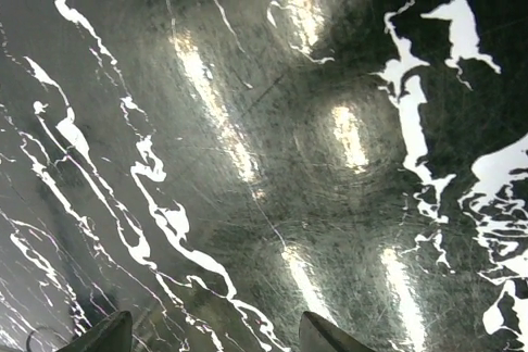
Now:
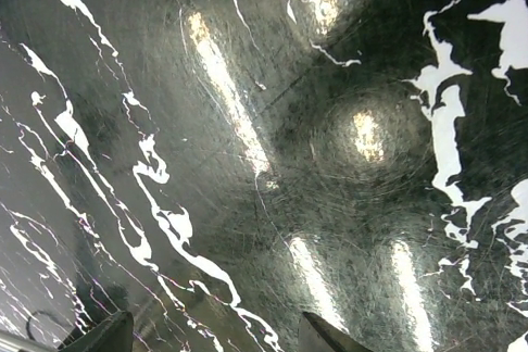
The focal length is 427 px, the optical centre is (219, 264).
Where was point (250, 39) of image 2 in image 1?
[236, 43]
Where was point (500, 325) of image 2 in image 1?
[474, 295]
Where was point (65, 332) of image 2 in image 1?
[64, 341]
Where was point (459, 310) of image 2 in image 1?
[436, 283]
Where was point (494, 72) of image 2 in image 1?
[447, 62]
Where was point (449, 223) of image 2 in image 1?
[421, 201]
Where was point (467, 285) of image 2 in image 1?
[442, 258]
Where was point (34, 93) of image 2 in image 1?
[36, 103]
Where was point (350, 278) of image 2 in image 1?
[337, 261]
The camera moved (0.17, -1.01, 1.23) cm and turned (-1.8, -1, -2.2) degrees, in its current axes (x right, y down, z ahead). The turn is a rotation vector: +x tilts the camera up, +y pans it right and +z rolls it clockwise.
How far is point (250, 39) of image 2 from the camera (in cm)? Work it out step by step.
Same point in image 1: (236, 43)
Lens distortion: small
Corrected for the turn = (236, 43) rotated by (1.8, 1, 2.2) degrees = (253, 26)
Disparity in y = 26 − 39 = -13 px
Pixels from centre = 26 − 264 = -238 px
Depth = (focal length × move down − pixels from centre × move ahead) / disparity = (427 × (-1.01) − (-238) × 1.23) / (-13) = (-431.27 − (-292.74)) / (-13) = -138.53 / (-13) = 10.7 cm
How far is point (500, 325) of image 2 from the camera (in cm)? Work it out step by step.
Same point in image 1: (474, 295)
Lens distortion: small
Corrected for the turn = (474, 295) rotated by (1.8, 1, 2.2) degrees = (483, 292)
Disparity in y = 292 − 325 = -33 px
Pixels from centre = 292 − 264 = 28 px
Depth = (focal length × move down − pixels from centre × move ahead) / disparity = (427 × (-1.01) − 28 × 1.23) / (-33) = (-431.27 − 34.44) / (-33) = -465.71 / (-33) = 14.1 cm
